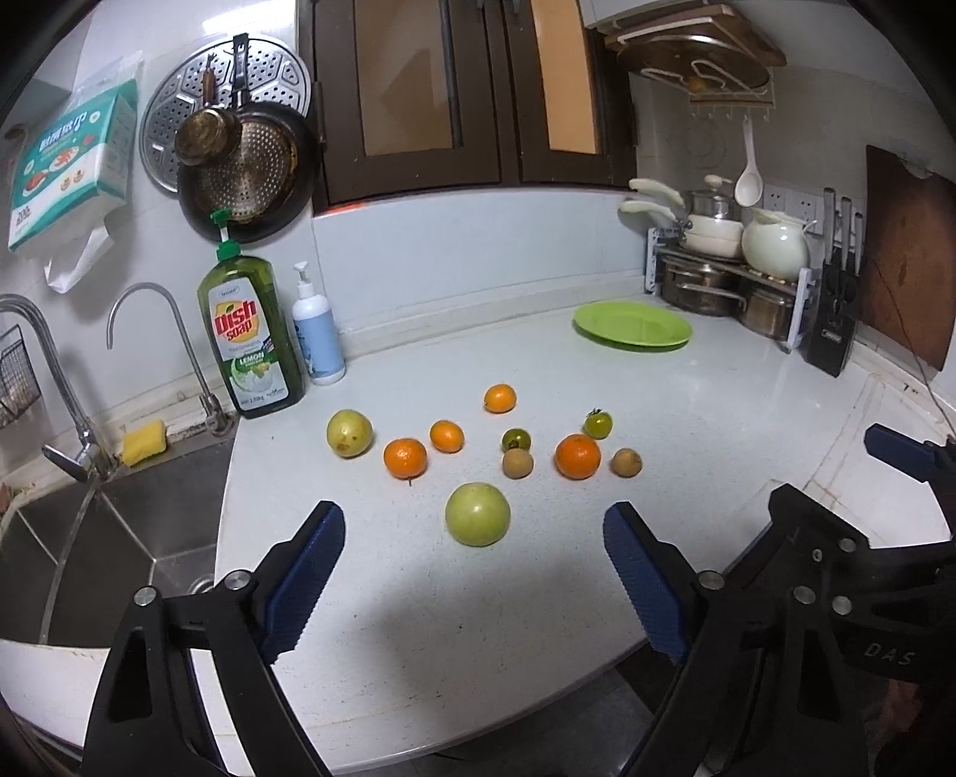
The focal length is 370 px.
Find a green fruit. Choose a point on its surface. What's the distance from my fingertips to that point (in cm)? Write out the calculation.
Where the fingertips would meet: pixel (473, 501), depth ≈ 13.1 cm
Green fruit: pixel (476, 511), depth ≈ 25.9 cm
Forward = object depth − fingertip depth = 25.9 − 13.1 = 12.8 cm
Right of the fingertips ≈ 0.2 cm
Down from the fingertips ≈ 4.1 cm
Total distance = √(forward² + right² + down²) = √(12.8² + 0.2² + 4.1²) = 13.4 cm
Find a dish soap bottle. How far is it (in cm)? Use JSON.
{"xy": [240, 308], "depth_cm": 38.9}
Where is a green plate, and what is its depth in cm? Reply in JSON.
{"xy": [619, 322], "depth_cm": 64.3}
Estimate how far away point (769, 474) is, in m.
0.288
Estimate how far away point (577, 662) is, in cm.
18.4
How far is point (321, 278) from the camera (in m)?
0.536
